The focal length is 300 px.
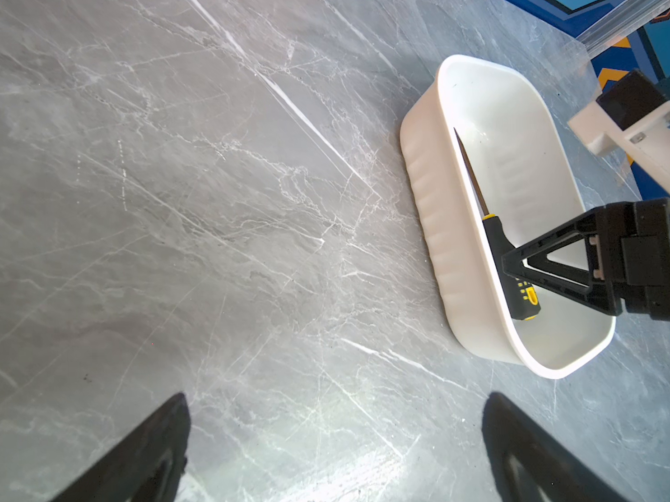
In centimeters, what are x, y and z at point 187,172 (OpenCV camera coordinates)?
(-9.1, -4.6, 18.8)

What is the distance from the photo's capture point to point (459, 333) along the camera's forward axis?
9.53 inches

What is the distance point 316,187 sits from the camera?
22.8cm

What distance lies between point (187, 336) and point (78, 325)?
1.90 inches

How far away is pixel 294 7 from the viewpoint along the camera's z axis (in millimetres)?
257

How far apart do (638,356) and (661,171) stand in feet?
1.091

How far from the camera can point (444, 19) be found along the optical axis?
14.51 inches

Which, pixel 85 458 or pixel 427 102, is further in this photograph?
pixel 427 102

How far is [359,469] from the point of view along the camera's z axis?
0.651ft

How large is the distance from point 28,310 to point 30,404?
0.127ft

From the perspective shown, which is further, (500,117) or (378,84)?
(500,117)

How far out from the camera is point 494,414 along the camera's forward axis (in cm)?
9.2

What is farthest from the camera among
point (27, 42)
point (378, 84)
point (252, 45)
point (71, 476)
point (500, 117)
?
point (500, 117)

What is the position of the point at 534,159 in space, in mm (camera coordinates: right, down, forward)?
(211, -91, 312)

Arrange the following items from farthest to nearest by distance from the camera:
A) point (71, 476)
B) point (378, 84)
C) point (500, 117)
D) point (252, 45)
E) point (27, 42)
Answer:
point (500, 117), point (378, 84), point (252, 45), point (27, 42), point (71, 476)

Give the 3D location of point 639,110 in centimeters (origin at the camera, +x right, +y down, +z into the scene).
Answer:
(20.9, -9.0, 19.9)

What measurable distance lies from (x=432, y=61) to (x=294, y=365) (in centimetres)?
33.3

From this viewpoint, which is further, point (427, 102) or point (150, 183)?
point (427, 102)

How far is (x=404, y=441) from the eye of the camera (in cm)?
21.7

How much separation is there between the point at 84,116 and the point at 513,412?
23.6 cm

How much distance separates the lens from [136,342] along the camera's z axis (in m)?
0.160

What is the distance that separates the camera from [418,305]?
0.248 metres

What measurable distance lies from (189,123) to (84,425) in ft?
0.530
